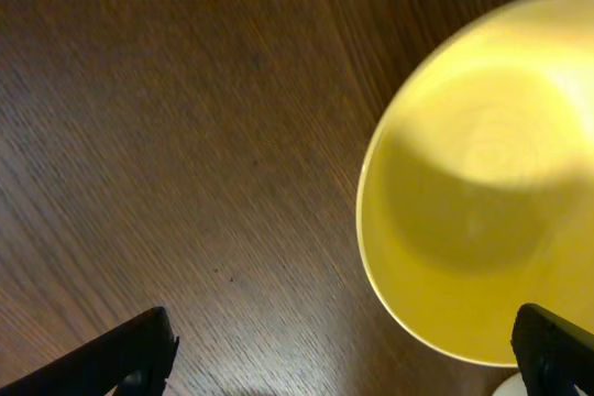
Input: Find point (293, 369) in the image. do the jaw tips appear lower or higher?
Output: The jaw tips are higher in the image.
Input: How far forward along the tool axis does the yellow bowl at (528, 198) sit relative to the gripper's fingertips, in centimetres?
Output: The yellow bowl at (528, 198): 6.9 centimetres.
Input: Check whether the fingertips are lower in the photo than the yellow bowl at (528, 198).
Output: Yes.
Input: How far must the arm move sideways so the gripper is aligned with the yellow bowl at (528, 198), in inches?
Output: Approximately 3.1 inches to the right.
